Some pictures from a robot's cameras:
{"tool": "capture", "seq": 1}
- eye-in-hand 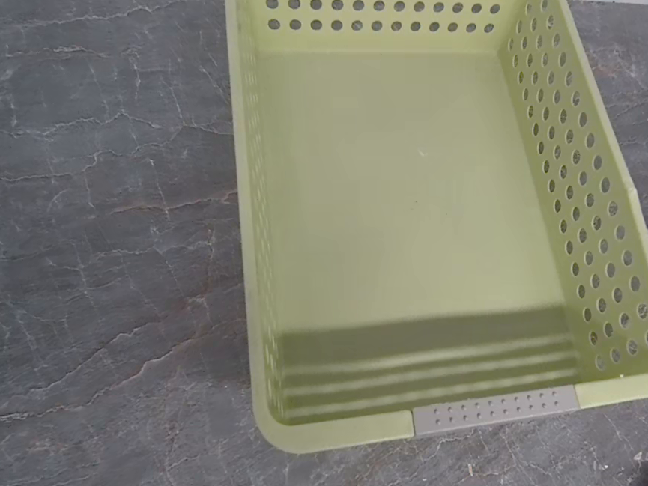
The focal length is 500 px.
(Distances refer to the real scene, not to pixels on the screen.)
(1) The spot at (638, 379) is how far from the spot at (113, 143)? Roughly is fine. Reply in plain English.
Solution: That's roughly 342 mm.
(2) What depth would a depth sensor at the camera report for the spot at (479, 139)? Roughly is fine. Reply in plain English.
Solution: That's 372 mm.
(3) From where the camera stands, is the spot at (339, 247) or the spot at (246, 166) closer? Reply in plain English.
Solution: The spot at (246, 166) is in front.
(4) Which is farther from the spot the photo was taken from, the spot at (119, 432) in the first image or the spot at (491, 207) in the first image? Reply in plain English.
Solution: That's the spot at (491, 207) in the first image.
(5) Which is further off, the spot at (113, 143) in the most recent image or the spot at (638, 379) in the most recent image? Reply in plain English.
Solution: the spot at (113, 143) in the most recent image
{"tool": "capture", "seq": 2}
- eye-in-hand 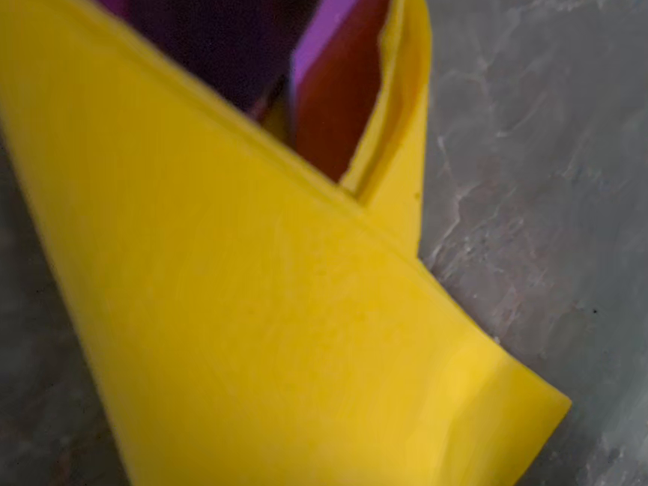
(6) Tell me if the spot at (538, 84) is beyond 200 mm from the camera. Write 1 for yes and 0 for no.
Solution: 0
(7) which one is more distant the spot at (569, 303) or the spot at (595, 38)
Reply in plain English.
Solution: The spot at (569, 303) is further.
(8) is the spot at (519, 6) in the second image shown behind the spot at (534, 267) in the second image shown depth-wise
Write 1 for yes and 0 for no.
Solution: 0
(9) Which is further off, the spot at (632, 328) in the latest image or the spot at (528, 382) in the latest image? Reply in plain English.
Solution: the spot at (632, 328) in the latest image
